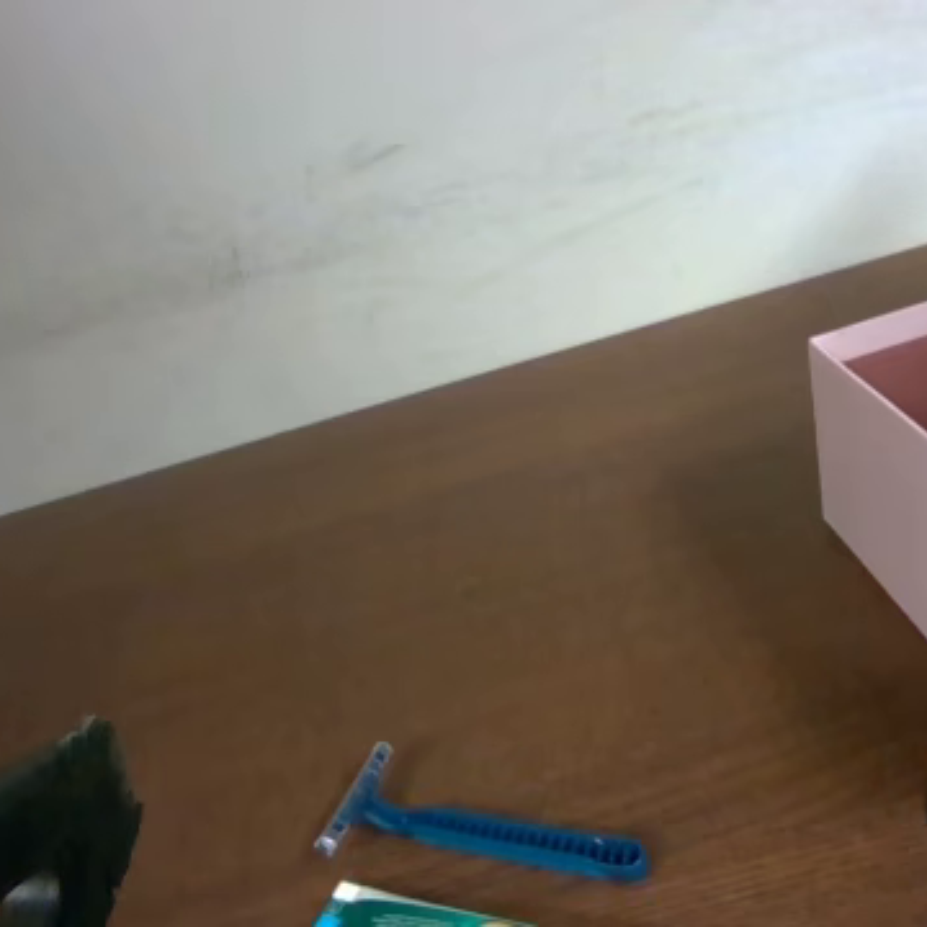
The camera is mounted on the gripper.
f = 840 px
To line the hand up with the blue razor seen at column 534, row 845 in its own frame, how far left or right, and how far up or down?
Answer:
Left 0.002 m / down 0.163 m.
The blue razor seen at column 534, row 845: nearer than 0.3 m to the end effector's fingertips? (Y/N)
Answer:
Y.
